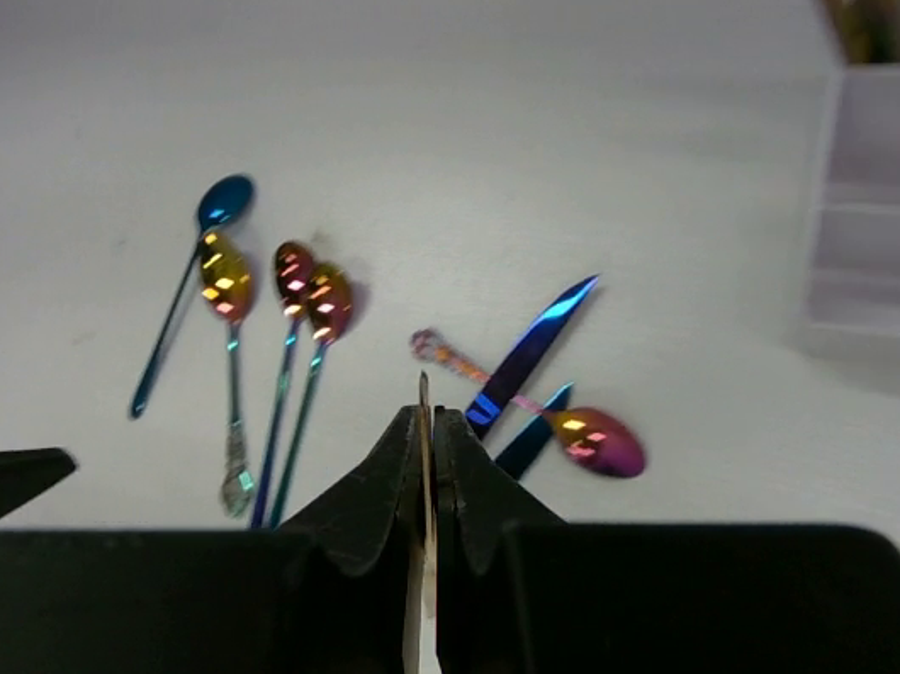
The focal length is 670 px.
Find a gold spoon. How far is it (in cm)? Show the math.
Location: (225, 272)
Opposite edges: (222, 237), (247, 506)
Apparent span = √((247 − 222)² + (506 − 237)²) = 270 px
Real span ≈ 19.1 cm
Depth = focal length × real span / apparent span = 670 × 19.1 / 270 = 47.4 cm
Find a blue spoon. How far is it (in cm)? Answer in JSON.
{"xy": [228, 196], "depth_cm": 51.3}
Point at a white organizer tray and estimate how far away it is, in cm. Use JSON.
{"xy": [888, 292], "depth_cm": 34.2}
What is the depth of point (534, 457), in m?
0.395
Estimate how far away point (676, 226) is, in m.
0.393
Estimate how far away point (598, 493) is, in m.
0.378
